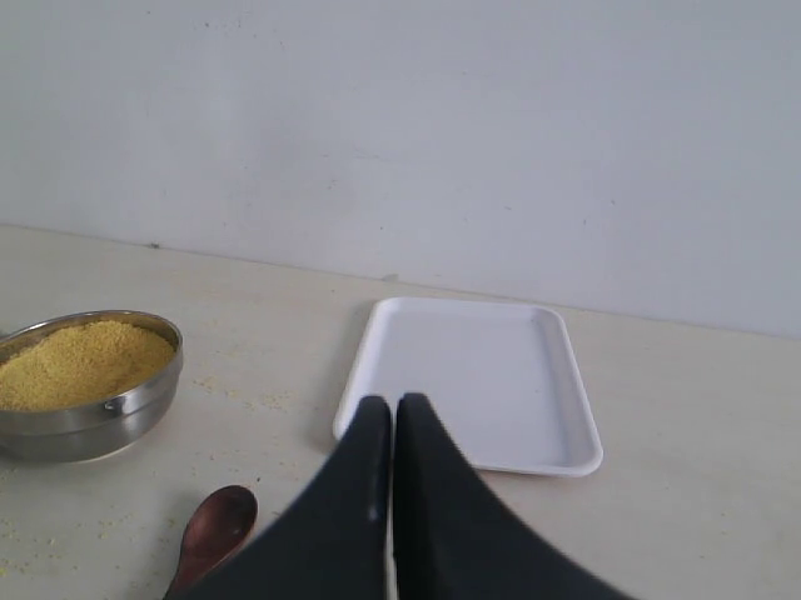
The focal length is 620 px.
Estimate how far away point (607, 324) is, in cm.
65.1
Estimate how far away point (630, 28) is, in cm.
55.8
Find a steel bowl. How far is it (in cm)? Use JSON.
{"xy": [84, 431], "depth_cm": 39.7}
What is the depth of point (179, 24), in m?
0.673
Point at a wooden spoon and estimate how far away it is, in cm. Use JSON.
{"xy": [220, 524], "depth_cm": 37.6}
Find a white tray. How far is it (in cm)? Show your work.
Pixel: (496, 369)
Edge pixels: (352, 370), (585, 395)
Span in pixels = √((585 − 352)² + (395 − 370)²) = 234 px
Physical span ≈ 19.7 cm
Depth = focal length × physical span / span in pixels = 620 × 19.7 / 234 = 52.2 cm
